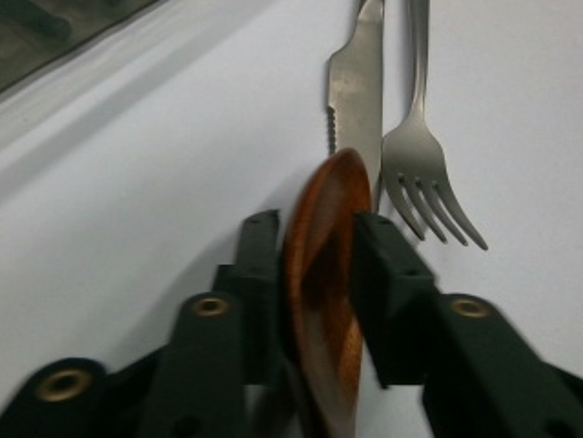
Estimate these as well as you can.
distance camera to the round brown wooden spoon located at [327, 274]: 93 millimeters.
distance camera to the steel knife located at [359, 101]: 145 millimeters.
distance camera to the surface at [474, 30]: 174 millimeters.
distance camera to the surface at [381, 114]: 144 millimeters.
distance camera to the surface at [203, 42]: 149 millimeters.
